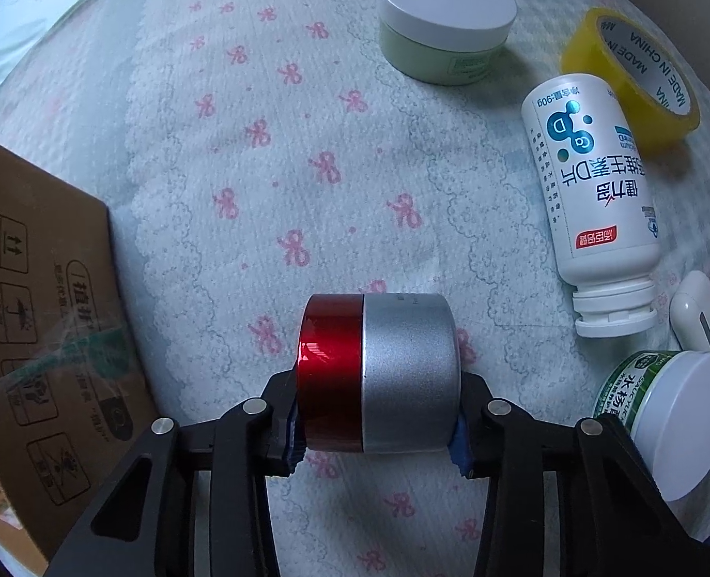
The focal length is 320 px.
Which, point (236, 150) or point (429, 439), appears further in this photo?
point (236, 150)

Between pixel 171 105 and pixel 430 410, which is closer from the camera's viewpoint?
pixel 430 410

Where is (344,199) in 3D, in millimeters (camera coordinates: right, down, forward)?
(-4, -37, 128)

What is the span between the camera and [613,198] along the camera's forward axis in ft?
0.26

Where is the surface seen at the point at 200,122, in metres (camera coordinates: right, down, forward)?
(-0.081, -0.083, 0.134)

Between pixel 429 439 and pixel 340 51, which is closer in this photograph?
pixel 429 439

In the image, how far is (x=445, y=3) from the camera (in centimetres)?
9.3

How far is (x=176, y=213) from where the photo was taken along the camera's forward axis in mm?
131

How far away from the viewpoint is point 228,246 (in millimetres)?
129

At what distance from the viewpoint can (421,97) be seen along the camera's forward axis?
13.1 centimetres

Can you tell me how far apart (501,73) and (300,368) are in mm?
170

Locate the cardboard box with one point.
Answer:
(32, 313)

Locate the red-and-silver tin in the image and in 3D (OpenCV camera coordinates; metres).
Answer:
[378, 372], at (0.005, 0.020, 0.075)

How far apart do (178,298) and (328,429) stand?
0.09m

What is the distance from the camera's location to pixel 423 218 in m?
0.12

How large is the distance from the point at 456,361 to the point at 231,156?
129 millimetres

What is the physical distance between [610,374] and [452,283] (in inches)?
3.75

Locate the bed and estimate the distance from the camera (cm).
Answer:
[275,157], 13.0 cm

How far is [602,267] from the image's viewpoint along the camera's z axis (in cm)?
8.6

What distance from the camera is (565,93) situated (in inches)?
3.36
